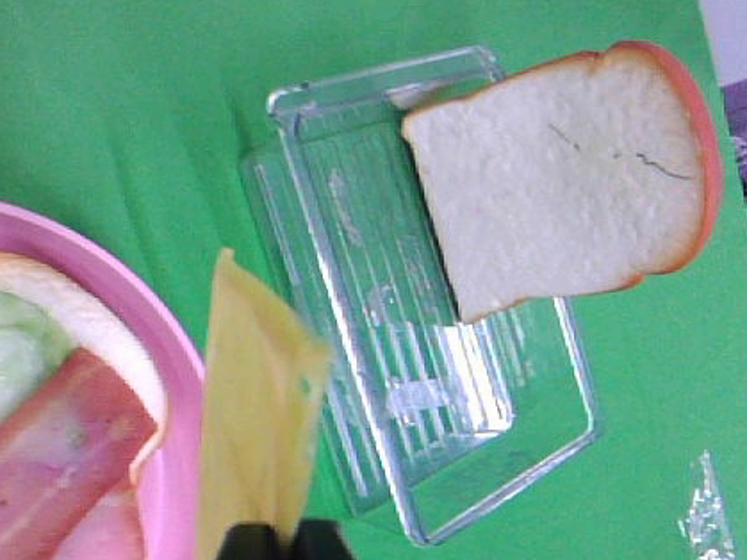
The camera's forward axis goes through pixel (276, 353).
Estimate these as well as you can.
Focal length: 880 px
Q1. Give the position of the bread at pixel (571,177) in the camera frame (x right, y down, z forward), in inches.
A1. (5.0, -3.0, 15.0)

